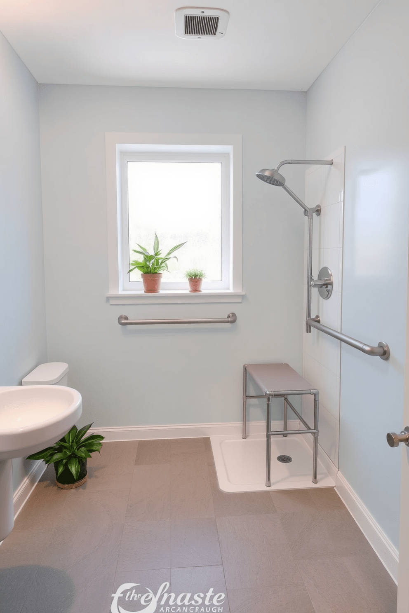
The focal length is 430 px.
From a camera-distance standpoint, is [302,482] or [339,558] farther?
[302,482]

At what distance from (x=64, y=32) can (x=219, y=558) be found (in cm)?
234

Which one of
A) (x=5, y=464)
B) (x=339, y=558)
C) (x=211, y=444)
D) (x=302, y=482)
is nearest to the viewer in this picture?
(x=5, y=464)

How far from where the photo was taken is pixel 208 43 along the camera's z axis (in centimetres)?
200

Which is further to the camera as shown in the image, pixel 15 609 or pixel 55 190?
pixel 55 190

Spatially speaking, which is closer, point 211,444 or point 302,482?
point 302,482

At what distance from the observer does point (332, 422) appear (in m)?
2.23

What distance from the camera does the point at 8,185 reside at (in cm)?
195

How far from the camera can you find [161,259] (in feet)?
8.69

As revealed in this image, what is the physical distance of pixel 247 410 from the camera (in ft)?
9.06

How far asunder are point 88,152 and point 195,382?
1540mm

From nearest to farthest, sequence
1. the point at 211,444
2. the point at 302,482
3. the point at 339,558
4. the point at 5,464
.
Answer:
the point at 5,464 < the point at 339,558 < the point at 302,482 < the point at 211,444

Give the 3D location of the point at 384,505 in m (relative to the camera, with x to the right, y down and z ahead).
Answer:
(0.71, 0.78, 1.67)

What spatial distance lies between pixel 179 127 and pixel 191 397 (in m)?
1.66

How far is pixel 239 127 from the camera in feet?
8.46

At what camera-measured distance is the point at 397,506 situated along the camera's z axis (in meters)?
1.57

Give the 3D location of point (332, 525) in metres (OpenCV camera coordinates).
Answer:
(0.57, 0.97, 1.88)

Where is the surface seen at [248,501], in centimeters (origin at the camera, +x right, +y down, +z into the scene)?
(21, 94, 206)

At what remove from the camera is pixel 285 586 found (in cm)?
154

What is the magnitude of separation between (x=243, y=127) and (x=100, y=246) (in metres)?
1.12

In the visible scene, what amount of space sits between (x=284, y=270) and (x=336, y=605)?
176cm

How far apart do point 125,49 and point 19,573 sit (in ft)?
7.60

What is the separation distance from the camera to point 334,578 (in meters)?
1.58
